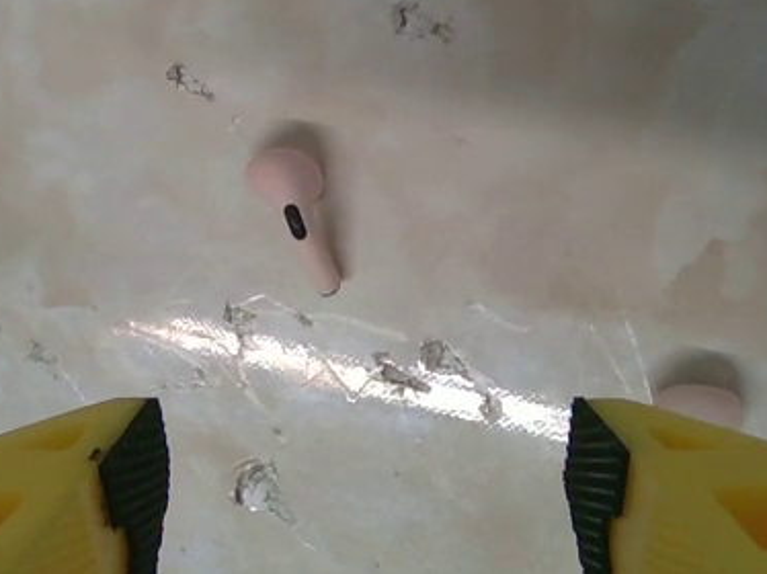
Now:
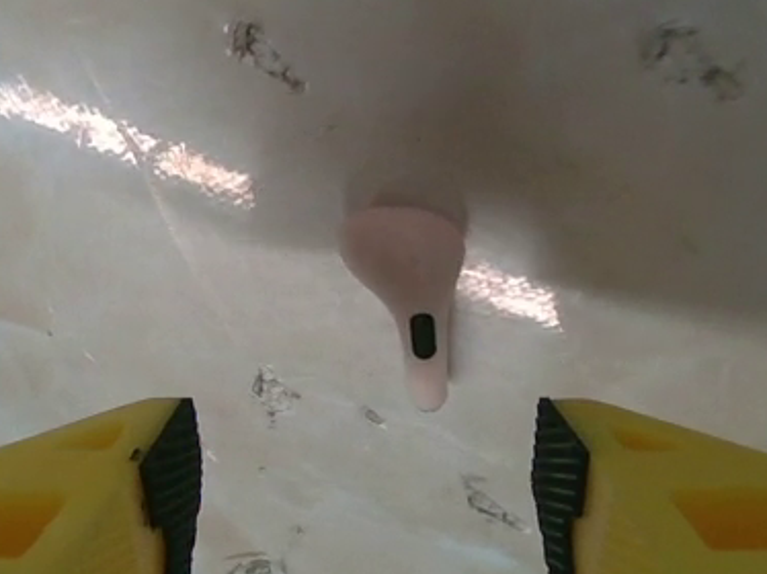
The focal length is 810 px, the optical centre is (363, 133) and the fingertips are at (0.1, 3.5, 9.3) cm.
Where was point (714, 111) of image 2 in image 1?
[445, 50]
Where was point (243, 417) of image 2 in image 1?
[223, 343]
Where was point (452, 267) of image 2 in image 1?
[316, 185]
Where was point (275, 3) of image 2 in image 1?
[189, 50]
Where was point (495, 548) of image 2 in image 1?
[412, 413]
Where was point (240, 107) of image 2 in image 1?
[182, 119]
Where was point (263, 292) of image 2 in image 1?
[217, 243]
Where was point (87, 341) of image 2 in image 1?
[118, 308]
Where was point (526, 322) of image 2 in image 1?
[378, 219]
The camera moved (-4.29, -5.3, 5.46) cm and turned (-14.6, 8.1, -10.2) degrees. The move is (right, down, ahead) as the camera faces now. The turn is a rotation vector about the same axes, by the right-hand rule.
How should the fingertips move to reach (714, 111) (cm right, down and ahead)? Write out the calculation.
Match in image 1: (445, 50)
Lens distortion: small
With the camera's turn undone = (445, 50) rotated by (14.6, -8.1, 10.2) degrees = (365, -160)
Parallax in x = 365 − 714 = -349 px
Pixels from centre = 365 − 363 = 2 px
Depth = (focal length × move right − pixels from centre × move ahead) ÷ parallax = (810 × (-4.29) − 2 × 5.46) ÷ (-349) = (-3474.9 − 10.92) ÷ (-349) = -3485.82 ÷ (-349) = 10.0 cm
Right of the camera = (x − centre x) × depth ÷ focal length = (714 − 363) × 10.0 ÷ 810 = 4.3 cm
Down from the camera = (y − centre y) × depth ÷ focal length = (111 − 133) × 10.0 ÷ 810 = -0.3 cm
Offset = (right, down, depth) − fingertips = (4.3, -0.3, 10.0) − (0.1, 3.5, 9.3) = (4.2, -3.8, 0.7) cm
Between the fingers? no
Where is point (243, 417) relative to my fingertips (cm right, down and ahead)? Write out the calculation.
Match in image 1: (223, 343)
Lens distortion: small
With the camera's turn undone = (223, 343) rotated by (14.6, -8.1, 10.2) degrees = (90, 98)
Parallax in y = 98 − 417 = -319 px
Pixels from centre = 98 − 133 = -35 px
Depth = (focal length × move down − pixels from centre × move ahead) ÷ parallax = (810 × (-5.3) − (-35) × 5.46) ÷ (-319) = (-4293 − (-191.1)) ÷ (-319) = -4101.9 ÷ (-319) = 12.9 cm
Right of the camera = (x − centre x) × depth ÷ focal length = (243 − 363) × 12.9 ÷ 810 = -1.9 cm
Down from the camera = (y − centre y) × depth ÷ focal length = (417 − 133) × 12.9 ÷ 810 = 4.5 cm
Offset = (right, down, depth) − fingertips = (-1.9, 4.5, 12.9) − (0.1, 3.5, 9.3) = (-2.0, 1.0, 3.6) cm
Between the fingers? no
